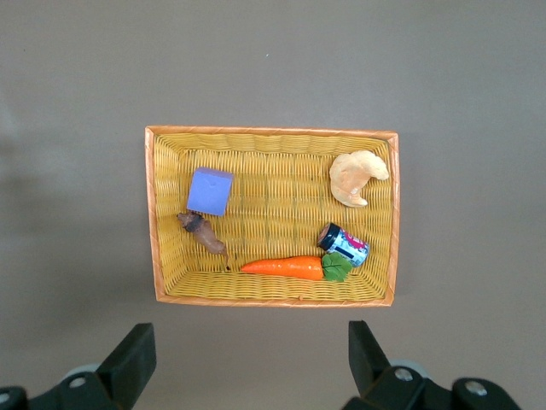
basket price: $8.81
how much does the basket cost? $8.81
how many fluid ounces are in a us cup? there are 8 fluid ounces in a us cup.
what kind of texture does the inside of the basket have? a woven wicker texture
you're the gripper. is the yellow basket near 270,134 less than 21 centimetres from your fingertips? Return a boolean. false
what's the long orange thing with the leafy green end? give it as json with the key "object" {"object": "carrot"}
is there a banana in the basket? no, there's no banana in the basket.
